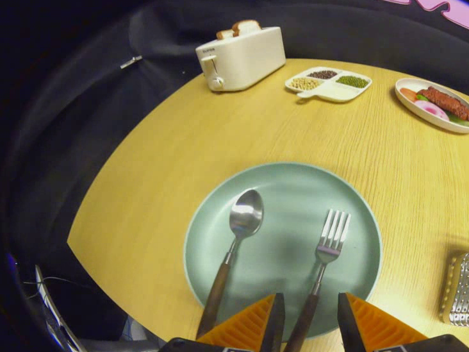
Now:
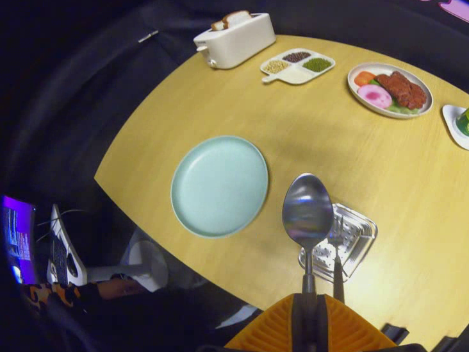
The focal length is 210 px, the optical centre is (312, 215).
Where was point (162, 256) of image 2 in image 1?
hidden
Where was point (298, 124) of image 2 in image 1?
[372, 144]
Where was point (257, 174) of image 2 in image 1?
[349, 215]
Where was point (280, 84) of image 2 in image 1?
[320, 103]
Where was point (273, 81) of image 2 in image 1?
[310, 99]
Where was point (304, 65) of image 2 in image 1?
[339, 81]
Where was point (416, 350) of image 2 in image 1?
on the gripper
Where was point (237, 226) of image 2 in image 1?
hidden
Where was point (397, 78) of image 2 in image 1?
[438, 92]
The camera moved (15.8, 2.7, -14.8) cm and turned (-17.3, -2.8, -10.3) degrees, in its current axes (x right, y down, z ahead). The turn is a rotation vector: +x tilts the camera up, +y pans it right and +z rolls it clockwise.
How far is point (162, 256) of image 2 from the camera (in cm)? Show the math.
In image 1: hidden, so can't triangulate
Depth ≈ 118.7 cm
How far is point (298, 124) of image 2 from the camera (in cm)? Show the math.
In image 1: (372, 144)
Lens distortion: too large to triangulate
Depth ≈ 38.5 cm
